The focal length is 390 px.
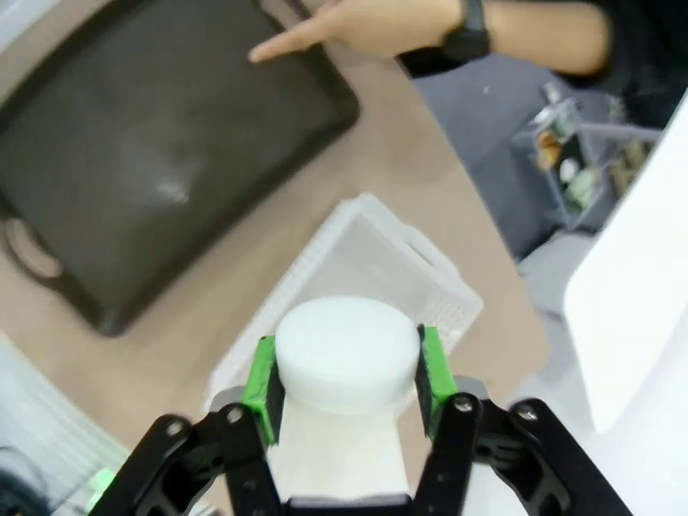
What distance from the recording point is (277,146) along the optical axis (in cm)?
41.0

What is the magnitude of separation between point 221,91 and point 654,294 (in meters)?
1.09

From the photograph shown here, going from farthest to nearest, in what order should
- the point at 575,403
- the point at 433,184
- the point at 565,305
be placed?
the point at 575,403 → the point at 565,305 → the point at 433,184

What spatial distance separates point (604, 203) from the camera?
1.84m

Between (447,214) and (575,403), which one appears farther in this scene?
(575,403)

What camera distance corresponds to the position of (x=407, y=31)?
0.916 ft

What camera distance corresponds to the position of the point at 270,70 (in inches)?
15.20

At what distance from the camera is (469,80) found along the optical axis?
146.7 centimetres

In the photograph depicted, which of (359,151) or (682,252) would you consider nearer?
(359,151)

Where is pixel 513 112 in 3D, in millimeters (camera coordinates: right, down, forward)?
(777, -702, 1582)

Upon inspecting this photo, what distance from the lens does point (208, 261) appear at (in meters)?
0.41

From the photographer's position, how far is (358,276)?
1.571ft

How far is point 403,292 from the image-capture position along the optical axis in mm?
506

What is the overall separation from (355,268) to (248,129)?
0.21 meters

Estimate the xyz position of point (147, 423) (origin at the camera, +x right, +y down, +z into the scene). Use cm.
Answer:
(-25.4, 20.4, 43.1)

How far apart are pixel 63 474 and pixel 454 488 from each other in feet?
5.28

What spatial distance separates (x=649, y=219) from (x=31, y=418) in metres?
1.92

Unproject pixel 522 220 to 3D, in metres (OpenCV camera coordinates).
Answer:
(0.860, -0.212, 1.736)

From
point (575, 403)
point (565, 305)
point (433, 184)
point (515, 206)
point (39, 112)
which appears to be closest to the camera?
point (39, 112)

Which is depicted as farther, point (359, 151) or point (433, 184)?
point (433, 184)

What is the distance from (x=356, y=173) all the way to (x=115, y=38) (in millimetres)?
323

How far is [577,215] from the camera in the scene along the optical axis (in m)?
1.63

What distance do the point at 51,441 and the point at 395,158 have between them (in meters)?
1.42
